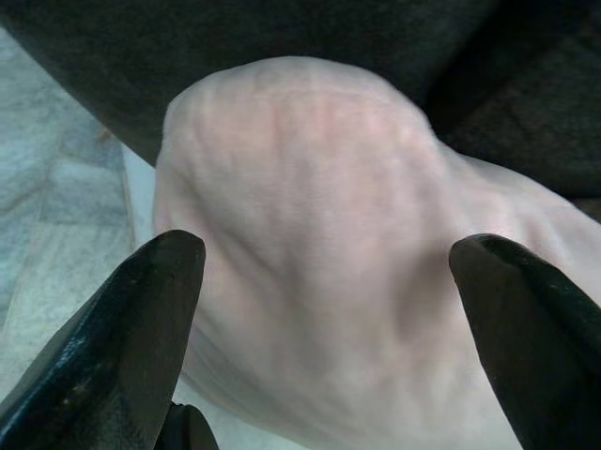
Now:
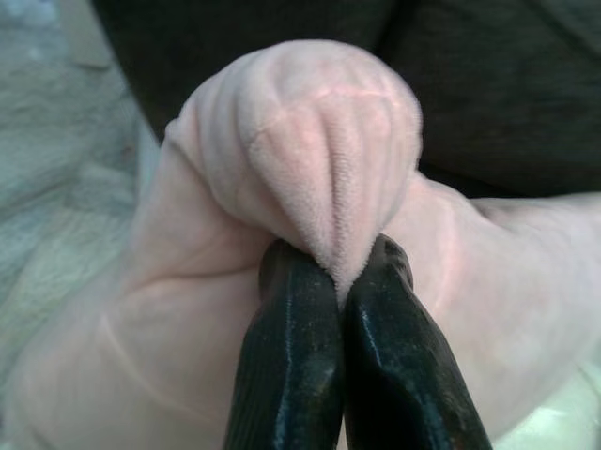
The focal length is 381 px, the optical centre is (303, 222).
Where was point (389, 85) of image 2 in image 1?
moved
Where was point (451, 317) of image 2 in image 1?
out of view
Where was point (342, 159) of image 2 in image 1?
moved
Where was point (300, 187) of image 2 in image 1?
moved
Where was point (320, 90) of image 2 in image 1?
moved
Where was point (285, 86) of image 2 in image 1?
moved
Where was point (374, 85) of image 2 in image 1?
moved
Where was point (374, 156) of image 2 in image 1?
moved
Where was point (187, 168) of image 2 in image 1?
moved
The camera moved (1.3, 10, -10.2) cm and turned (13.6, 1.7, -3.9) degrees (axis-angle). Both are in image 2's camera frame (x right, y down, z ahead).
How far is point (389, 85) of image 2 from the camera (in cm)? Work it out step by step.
Match in image 1: it moved, so can't triangulate
Depth ≈ 7.8 cm
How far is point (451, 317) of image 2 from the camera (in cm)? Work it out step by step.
Match in image 1: out of view, so can't triangulate
Depth ≈ 13.2 cm
